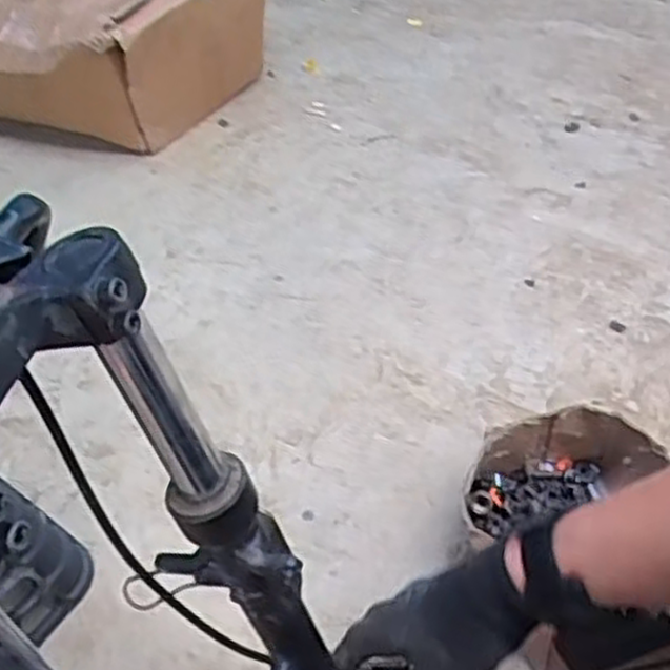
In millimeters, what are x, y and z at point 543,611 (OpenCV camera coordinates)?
(115, 152, 463)

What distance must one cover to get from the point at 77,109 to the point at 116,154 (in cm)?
9.5

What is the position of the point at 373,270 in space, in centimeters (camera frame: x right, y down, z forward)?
(4.9, -8.1, 103.1)

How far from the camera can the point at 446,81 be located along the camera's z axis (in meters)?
1.410

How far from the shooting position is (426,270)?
1.034m

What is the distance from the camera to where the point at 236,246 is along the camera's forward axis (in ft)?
3.466

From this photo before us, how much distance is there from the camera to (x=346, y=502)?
30.87 inches

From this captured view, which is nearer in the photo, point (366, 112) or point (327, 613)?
point (327, 613)

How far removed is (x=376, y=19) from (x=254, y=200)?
2.238ft

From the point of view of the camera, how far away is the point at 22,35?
112.7cm

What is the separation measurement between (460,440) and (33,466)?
42.3cm

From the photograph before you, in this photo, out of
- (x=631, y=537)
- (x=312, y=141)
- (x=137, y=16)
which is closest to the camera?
(x=631, y=537)

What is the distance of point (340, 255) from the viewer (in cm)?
104.9

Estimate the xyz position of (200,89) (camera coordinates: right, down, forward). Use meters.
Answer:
(-0.211, -0.384, 1.264)

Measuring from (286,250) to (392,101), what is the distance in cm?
44.3

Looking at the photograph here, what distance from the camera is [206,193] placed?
1155 millimetres

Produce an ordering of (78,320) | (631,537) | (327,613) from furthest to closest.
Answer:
(327,613)
(631,537)
(78,320)

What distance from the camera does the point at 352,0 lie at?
1688 millimetres

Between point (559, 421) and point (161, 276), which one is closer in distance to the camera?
point (559, 421)

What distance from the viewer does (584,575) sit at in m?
0.438

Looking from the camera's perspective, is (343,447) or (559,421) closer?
(559,421)

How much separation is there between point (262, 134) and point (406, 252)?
364 millimetres

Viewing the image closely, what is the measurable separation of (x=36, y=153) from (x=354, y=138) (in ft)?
1.595
